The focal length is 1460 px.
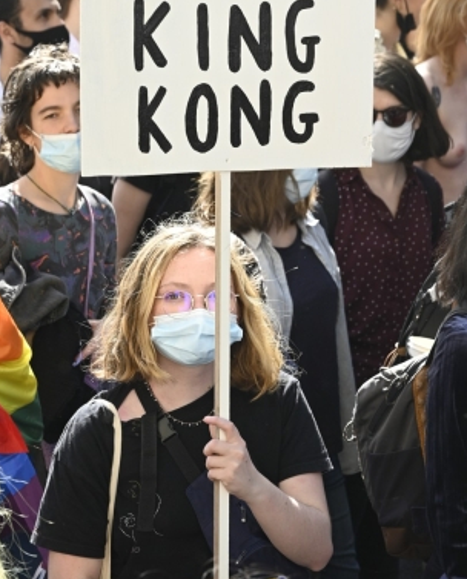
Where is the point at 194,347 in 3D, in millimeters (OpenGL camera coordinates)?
(-80, -119, -2982)

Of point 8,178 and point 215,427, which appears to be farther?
point 8,178

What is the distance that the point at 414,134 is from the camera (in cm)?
487

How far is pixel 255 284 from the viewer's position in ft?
10.8

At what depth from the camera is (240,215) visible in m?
4.19

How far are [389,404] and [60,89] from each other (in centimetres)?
164

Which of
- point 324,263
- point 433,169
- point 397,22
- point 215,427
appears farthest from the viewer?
point 397,22

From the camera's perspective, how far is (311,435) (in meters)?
3.08

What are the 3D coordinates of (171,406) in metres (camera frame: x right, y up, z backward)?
(-0.13, -0.24, -3.00)

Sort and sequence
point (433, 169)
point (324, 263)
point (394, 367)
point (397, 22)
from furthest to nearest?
point (397, 22), point (433, 169), point (324, 263), point (394, 367)

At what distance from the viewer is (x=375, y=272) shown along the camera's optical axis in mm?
4662

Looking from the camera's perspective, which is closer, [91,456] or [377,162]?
[91,456]

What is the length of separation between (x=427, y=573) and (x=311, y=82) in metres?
1.14

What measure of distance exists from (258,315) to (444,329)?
41 centimetres

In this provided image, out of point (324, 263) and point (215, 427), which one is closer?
point (215, 427)

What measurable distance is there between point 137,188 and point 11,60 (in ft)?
4.64

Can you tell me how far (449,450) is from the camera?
10.1 feet

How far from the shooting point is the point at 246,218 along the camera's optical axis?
4.18 m

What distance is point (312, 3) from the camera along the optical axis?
2.91m

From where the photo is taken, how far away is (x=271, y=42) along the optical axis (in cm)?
286

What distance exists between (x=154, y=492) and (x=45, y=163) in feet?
5.71

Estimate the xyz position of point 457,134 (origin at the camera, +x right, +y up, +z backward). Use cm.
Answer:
(91, 63, -595)

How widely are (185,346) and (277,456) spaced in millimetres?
302
